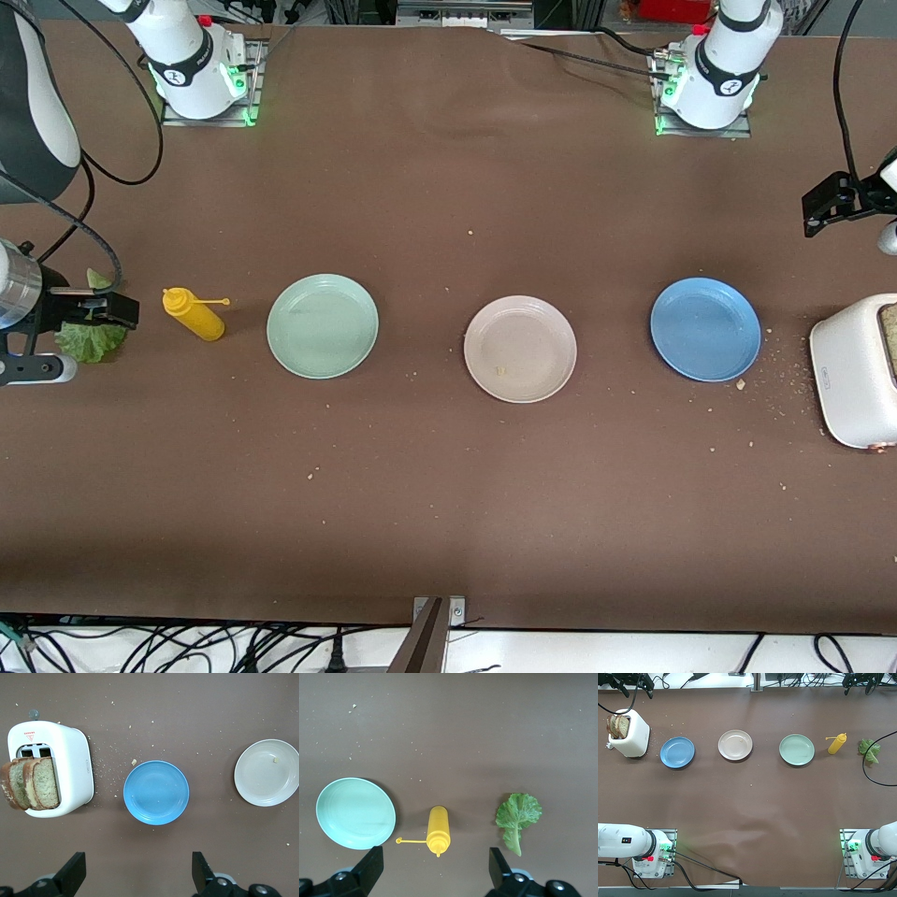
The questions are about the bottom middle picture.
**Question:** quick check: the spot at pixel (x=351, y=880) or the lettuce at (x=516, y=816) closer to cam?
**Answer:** the spot at pixel (x=351, y=880)

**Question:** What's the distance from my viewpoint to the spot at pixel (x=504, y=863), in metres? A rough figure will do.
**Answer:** ~0.12 metres

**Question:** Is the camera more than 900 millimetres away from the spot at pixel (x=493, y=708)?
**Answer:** no

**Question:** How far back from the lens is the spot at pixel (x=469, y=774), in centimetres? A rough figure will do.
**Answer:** ~46 centimetres

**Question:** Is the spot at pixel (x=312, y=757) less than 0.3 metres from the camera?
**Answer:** no

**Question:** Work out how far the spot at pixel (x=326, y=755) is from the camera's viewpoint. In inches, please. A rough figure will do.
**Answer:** ~17 inches

